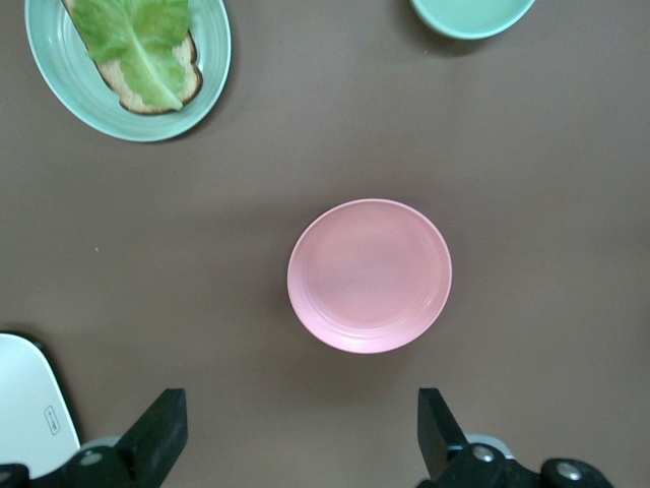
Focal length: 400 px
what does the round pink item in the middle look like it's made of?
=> smooth plastic, by the look
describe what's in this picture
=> A top-down view of a grey-brown surface with an empty pink plate in the middle, a teal plate holding bread topped with lettuce at top left, part of a teal dish at the top, a white rounded object at lower left, and black gripper fingers at the bottom.
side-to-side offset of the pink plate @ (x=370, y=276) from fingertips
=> 2.5 inches to the right.
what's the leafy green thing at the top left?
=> It looks like a lettuce leaf.
